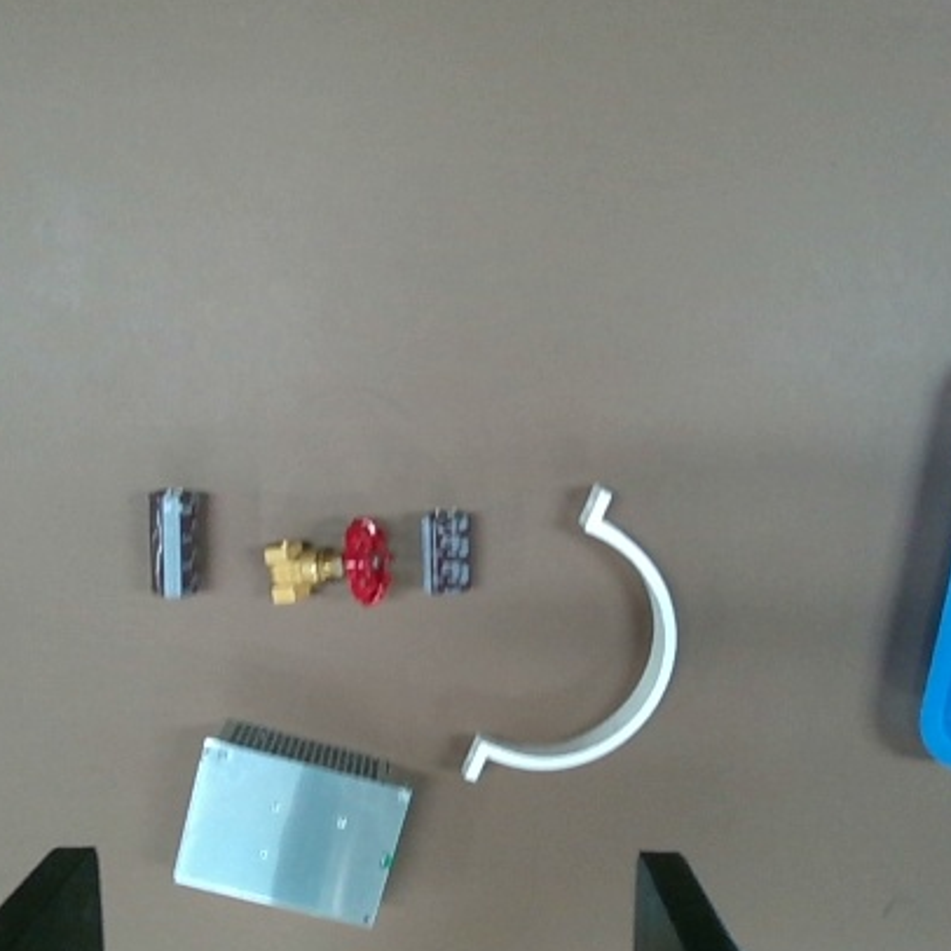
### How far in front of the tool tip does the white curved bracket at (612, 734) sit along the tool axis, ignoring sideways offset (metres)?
About 0.394 metres

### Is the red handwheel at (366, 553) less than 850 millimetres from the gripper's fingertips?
Yes

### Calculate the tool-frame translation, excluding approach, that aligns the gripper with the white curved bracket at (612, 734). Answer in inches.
Right by 5.0 inches and down by 3.2 inches

